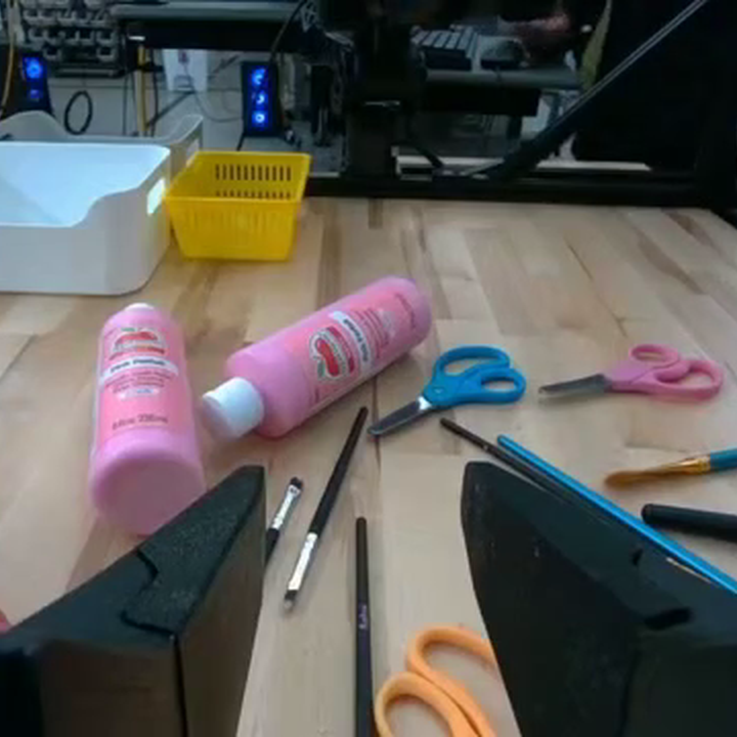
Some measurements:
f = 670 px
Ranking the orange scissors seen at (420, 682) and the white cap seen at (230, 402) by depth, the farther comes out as the white cap.
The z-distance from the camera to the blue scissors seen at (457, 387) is 39.3 cm.
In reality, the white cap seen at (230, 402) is 2.9 cm wide.
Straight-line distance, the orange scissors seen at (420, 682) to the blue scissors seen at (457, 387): 19.5 cm.
